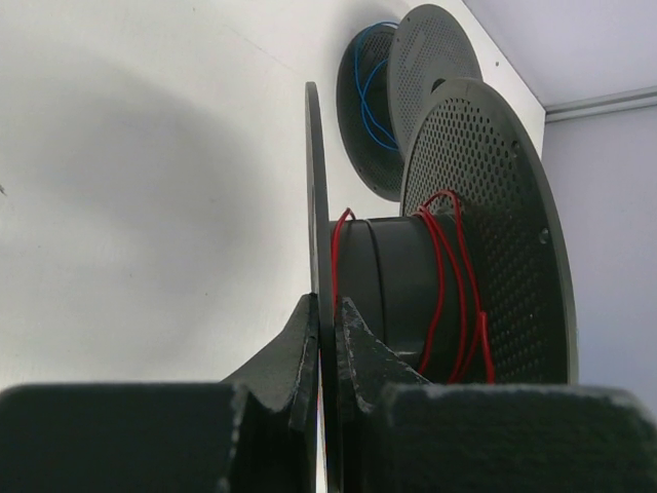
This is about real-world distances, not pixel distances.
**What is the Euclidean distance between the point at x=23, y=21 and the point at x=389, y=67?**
about 27.6 cm

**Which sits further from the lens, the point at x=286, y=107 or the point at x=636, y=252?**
the point at x=636, y=252

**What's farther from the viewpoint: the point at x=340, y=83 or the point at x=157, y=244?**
the point at x=340, y=83

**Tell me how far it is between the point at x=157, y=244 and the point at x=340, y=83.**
about 25.1 cm

